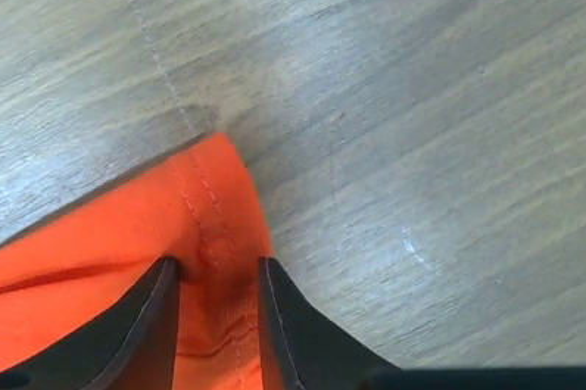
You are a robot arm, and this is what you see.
Tell me how much farther the gripper must advance to line up with the orange cloth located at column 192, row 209. around 2.3cm
How far is the orange cloth displaced sideways from the gripper fingers? 0.7cm left
